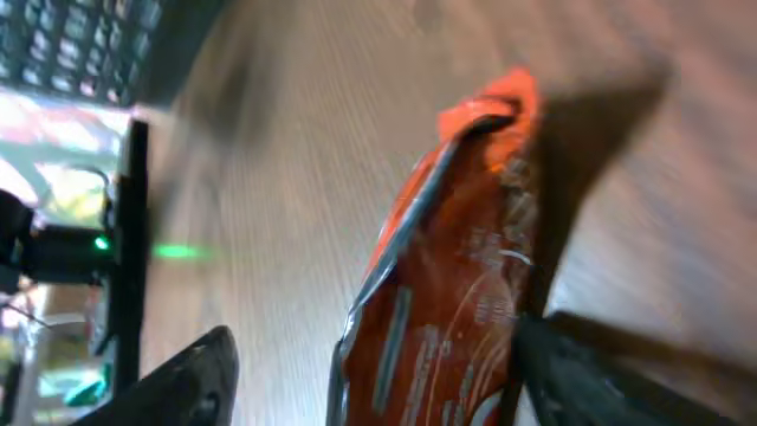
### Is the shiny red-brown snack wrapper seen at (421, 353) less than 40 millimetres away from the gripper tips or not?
yes

